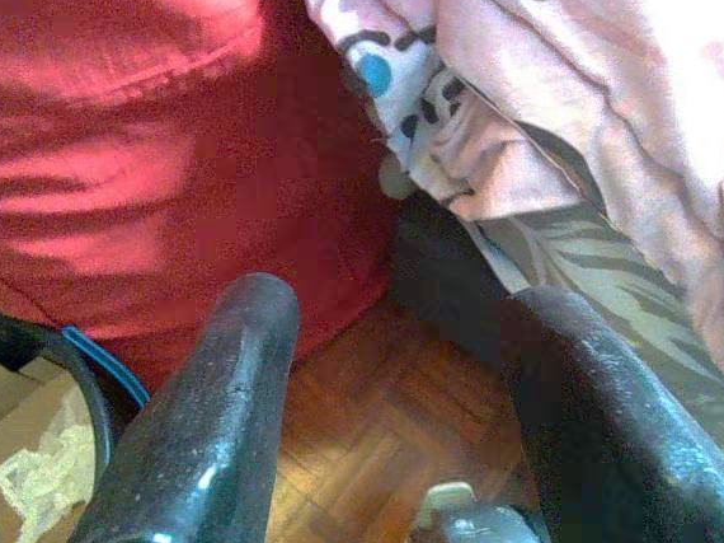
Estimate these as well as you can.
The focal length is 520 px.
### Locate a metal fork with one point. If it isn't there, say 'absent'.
absent

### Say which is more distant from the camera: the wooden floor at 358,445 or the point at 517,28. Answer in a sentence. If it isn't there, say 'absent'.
As for the wooden floor at 358,445 and the point at 517,28, the farther away is the wooden floor at 358,445.

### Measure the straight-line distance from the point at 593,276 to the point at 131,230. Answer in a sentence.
The point at 593,276 and the point at 131,230 sit about 348 millimetres from each other.

